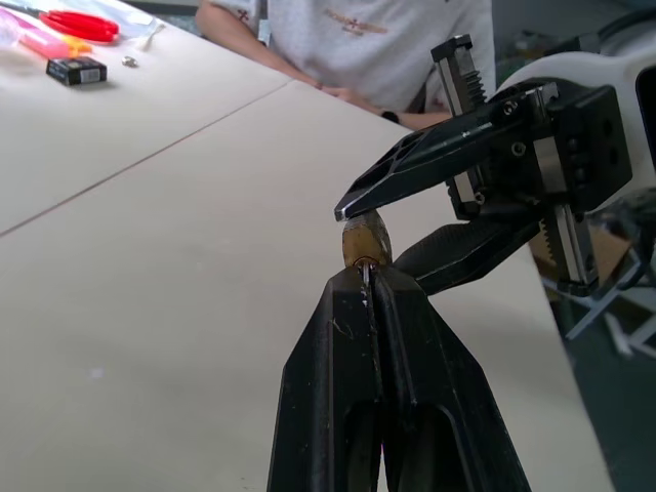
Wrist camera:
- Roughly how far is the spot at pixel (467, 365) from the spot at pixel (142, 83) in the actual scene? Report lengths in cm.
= 45.8
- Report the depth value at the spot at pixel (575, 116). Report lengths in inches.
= 4.8
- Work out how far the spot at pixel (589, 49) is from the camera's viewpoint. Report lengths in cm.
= 14.7
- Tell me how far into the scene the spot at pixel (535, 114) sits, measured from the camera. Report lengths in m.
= 0.128
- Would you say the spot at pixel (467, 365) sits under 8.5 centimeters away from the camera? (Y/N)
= Y
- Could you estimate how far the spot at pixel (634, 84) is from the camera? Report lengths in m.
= 0.126
